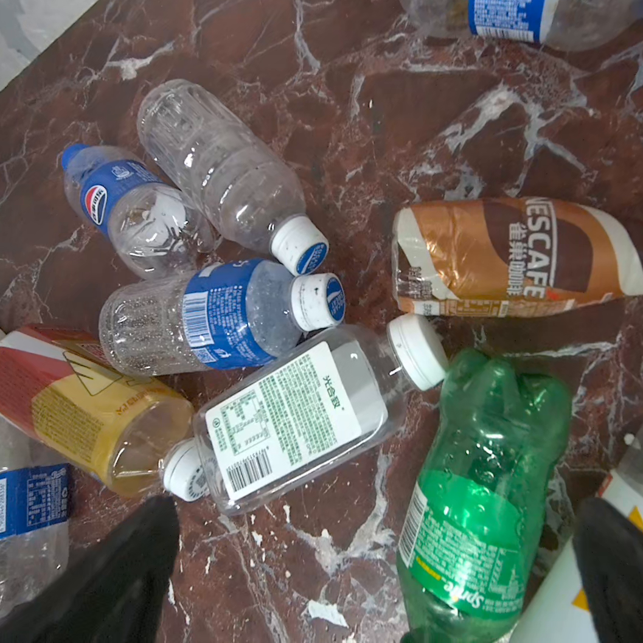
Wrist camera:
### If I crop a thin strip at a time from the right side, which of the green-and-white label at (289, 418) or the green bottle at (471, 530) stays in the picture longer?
the green-and-white label

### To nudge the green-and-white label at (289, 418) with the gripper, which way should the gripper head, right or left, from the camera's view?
left

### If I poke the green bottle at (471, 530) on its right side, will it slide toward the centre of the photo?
yes

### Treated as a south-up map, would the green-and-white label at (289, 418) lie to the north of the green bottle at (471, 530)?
no

